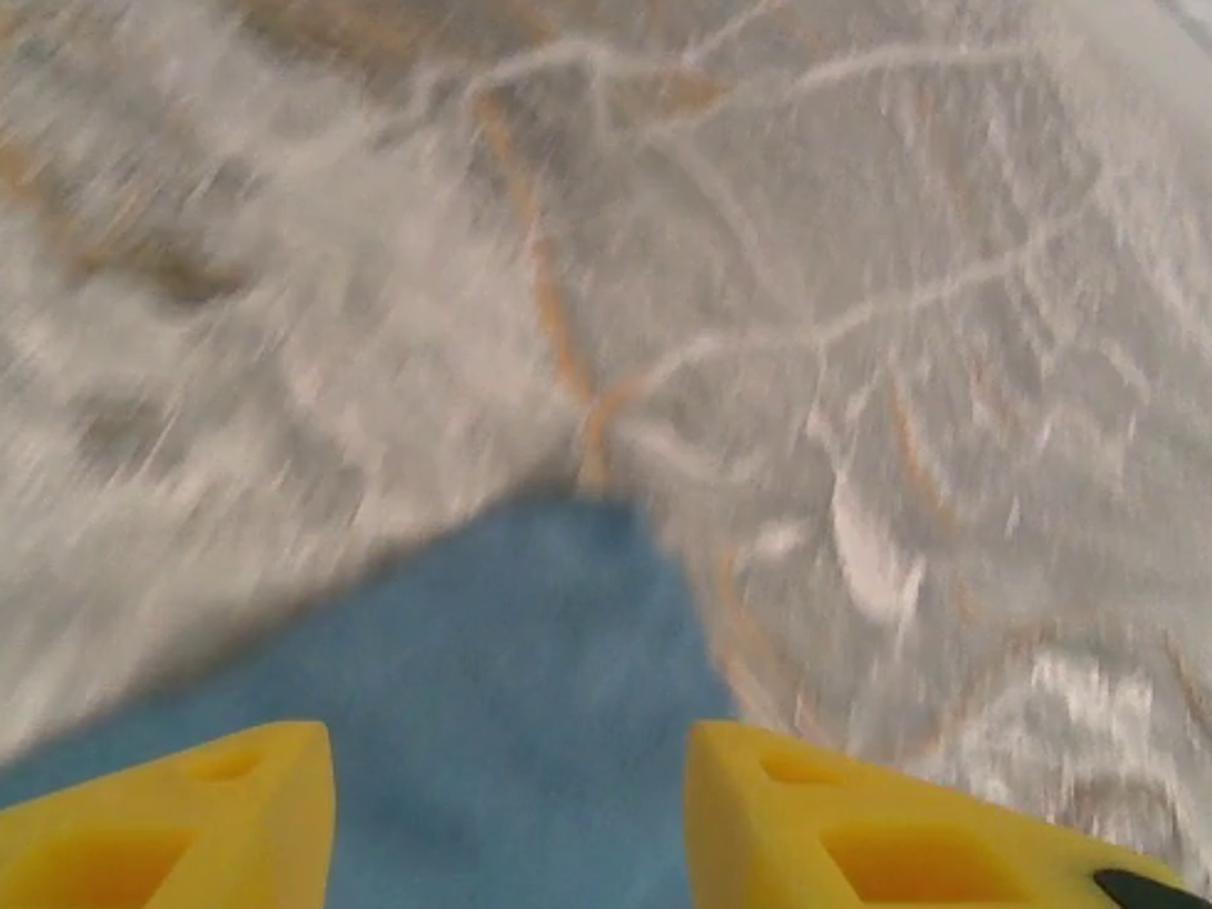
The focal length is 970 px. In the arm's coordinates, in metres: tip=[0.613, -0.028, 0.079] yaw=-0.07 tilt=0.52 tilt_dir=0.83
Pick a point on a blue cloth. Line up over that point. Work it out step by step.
Blue cloth: pixel (507, 692)
Spot straight below the gripper: (386, 632)
Offset right in the image ≈ 0.019 m
Offset up in the image ≈ -0.011 m
Image right, in the arm's axes = (cos(yaw), sin(yaw)) = (cos(-0.07), sin(-0.07)) = (0.998, -0.070)
Image up, in the arm's axes = (-sin(yaw), cos(yaw)) = (0.070, 0.998)
Move = offset right · image right + offset up · image up = 0.019 · (0.998, -0.070) + (-0.011) · (0.070, 0.998) = (0.018, -0.012) m
New position = tip + move = (0.613, -0.028) + (0.018, -0.012) = (0.631, -0.040) m
Distance to move = √(0.018² + (-0.012)²) = 0.022 m
Lined up already (within 0.02 m)? 0.022 ≥ 0.02, so no
